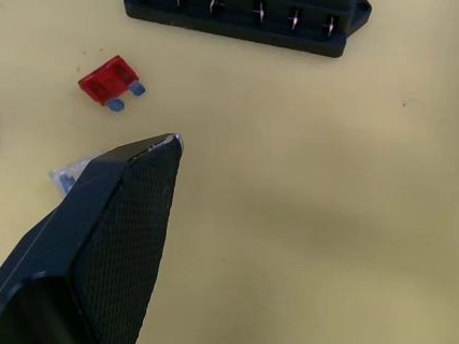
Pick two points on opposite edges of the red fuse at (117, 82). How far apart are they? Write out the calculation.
Physical span ≈ 1.9 cm
Endpoints: (94, 100), (132, 71)
Apparent span = √((132 - 94)² + (100 - 71)²) = 48 px
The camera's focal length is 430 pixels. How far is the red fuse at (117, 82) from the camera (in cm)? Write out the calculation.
Distance = focal length × physical span / apparent span = 430 × 1.9 / 48 = 17.0 cm
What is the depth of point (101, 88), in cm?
16.6
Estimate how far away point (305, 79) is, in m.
0.189
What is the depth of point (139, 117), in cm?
17.1
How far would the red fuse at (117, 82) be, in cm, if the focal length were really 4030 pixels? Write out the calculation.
Distance = focal length × physical span / apparent span = 4030 × 1.9 / 48 = 159.5 cm
